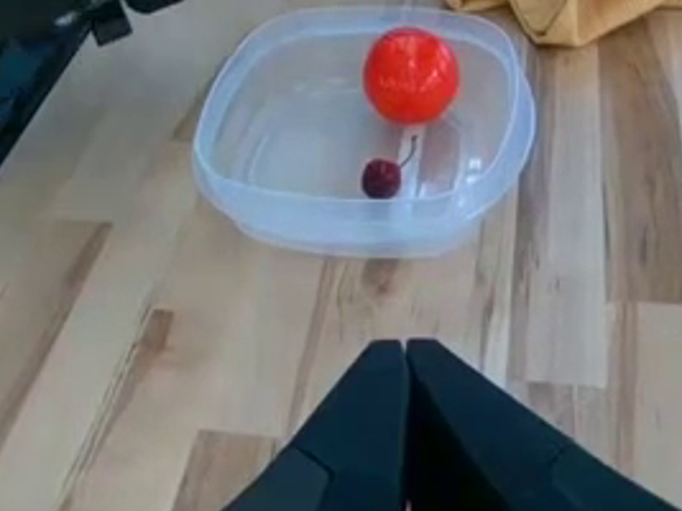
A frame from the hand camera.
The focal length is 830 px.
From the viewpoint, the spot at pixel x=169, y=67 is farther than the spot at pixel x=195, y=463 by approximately 20.6 centimetres.
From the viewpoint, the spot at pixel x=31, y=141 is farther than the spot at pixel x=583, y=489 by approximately 46.3 centimetres.
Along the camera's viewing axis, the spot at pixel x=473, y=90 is 51.0 centimetres out.
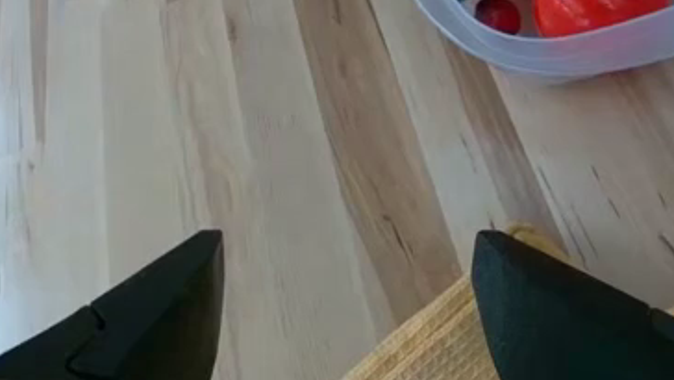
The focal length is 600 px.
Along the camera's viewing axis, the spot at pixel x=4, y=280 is 34.6 centimetres out.
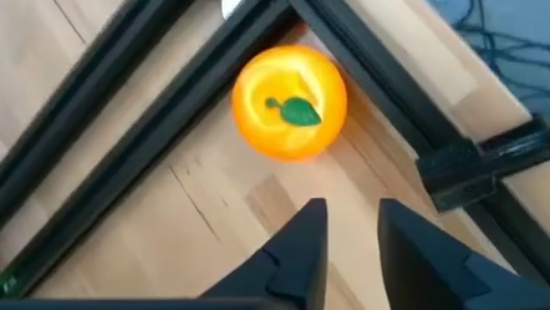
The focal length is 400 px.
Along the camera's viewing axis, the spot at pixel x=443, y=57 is 17.6 centimetres out.
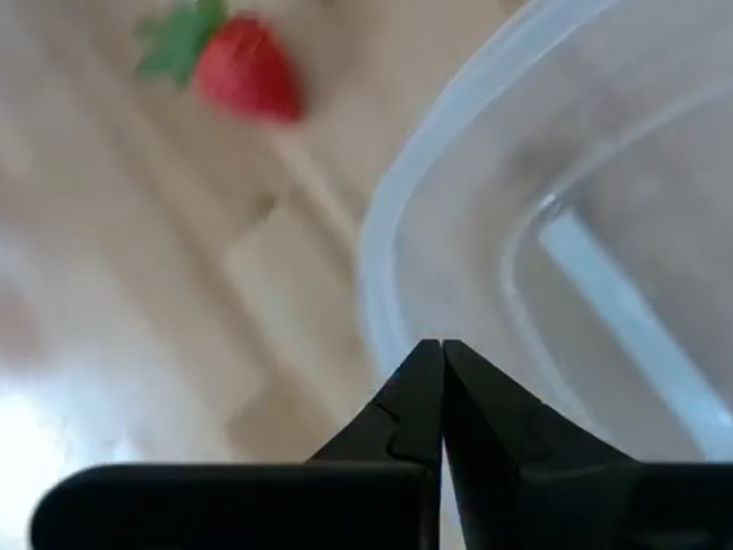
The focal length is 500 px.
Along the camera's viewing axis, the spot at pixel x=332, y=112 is 16.4 centimetres out.
